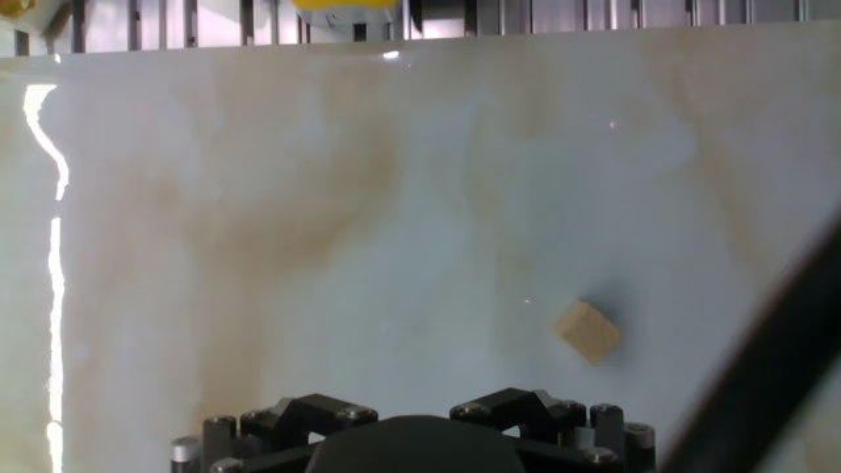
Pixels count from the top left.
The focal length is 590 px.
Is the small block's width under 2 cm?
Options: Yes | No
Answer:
No
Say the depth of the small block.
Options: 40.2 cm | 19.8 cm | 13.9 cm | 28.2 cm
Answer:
40.2 cm
